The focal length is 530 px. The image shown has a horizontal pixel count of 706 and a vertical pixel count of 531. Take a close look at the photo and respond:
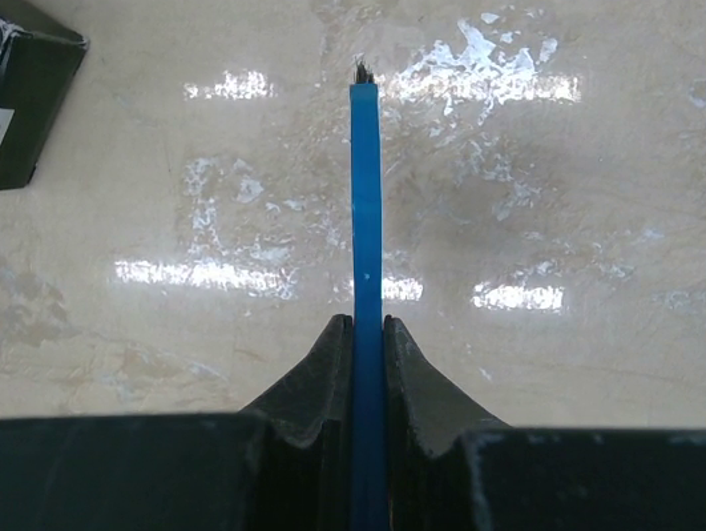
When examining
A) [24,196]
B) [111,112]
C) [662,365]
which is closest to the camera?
[662,365]

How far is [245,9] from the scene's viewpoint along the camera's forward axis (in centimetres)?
27.5

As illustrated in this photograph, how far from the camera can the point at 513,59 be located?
0.257 metres

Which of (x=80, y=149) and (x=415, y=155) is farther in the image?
(x=80, y=149)

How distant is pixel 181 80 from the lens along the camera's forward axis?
291mm

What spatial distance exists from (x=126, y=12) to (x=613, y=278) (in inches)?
11.81

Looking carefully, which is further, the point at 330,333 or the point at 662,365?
the point at 662,365

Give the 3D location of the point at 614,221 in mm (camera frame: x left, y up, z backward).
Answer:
(-137, 23, -266)

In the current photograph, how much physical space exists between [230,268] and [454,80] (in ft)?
0.537

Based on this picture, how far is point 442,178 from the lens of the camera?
10.91 inches

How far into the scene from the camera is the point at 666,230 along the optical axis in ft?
0.860

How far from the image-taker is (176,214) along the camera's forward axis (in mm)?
310

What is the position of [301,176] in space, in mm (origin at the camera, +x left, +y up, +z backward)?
(28, 49, -291)

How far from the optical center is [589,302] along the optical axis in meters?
0.278

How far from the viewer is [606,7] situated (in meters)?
0.243

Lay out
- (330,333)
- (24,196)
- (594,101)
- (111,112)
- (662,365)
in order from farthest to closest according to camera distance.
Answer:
1. (24,196)
2. (111,112)
3. (662,365)
4. (594,101)
5. (330,333)

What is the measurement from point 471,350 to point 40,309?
0.274 m

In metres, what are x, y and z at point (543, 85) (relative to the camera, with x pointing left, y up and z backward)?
(-0.095, 0.090, -0.257)

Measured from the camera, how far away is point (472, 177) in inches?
10.79

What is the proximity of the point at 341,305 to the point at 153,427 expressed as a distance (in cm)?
27.1

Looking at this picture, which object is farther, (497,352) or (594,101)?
(497,352)

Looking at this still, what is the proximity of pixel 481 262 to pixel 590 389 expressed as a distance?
0.096m

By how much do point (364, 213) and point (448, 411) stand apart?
6.6 cm
